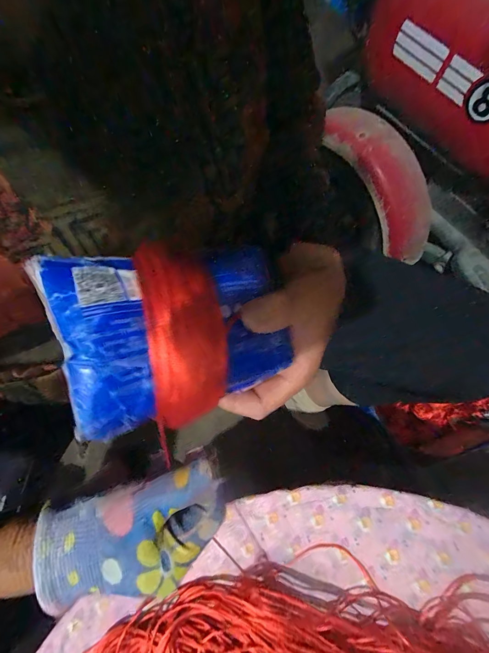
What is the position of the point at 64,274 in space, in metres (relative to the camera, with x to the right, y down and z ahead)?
(-0.078, -0.023, 0.123)

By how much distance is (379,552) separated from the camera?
293mm

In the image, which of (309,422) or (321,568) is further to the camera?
(309,422)

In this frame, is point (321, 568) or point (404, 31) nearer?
point (321, 568)

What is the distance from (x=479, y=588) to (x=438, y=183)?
2.197 ft

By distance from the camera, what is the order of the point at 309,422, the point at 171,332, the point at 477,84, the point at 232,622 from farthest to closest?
the point at 309,422 → the point at 477,84 → the point at 232,622 → the point at 171,332

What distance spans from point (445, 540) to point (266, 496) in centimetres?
18.6

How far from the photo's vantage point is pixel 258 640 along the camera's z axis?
0.261 m

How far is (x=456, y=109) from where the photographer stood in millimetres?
463

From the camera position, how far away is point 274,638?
0.850ft

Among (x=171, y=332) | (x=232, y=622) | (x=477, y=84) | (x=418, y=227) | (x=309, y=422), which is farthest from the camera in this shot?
(x=309, y=422)

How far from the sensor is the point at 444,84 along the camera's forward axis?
0.452m

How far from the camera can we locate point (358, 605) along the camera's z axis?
11.05 inches

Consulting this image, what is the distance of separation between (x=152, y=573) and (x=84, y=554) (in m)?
0.042

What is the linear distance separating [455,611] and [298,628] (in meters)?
0.156

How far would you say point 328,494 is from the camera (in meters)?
0.310

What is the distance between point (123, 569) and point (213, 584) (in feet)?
0.552

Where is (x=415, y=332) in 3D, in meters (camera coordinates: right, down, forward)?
(0.438, 0.015, 0.727)

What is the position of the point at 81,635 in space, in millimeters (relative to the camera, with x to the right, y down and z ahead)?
(-163, 308, 284)

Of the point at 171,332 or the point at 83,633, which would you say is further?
the point at 83,633

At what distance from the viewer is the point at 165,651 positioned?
0.260 meters

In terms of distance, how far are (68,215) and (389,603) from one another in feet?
1.384

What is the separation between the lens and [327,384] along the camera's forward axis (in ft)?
1.548
